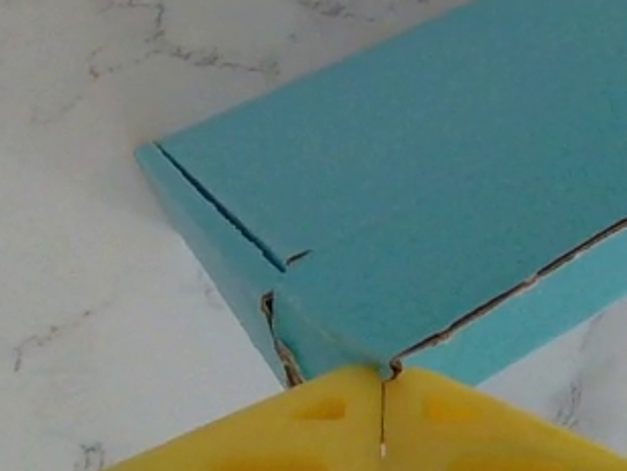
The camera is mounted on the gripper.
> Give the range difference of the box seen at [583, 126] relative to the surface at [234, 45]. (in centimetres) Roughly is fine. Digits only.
-9
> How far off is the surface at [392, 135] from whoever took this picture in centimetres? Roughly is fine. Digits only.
16
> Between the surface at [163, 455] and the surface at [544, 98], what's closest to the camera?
surface at [163, 455]
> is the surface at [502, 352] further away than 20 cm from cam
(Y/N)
N
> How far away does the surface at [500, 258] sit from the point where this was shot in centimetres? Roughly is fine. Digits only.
11
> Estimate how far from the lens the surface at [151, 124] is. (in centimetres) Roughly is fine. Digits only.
22
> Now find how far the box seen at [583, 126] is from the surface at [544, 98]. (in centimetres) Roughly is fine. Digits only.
2
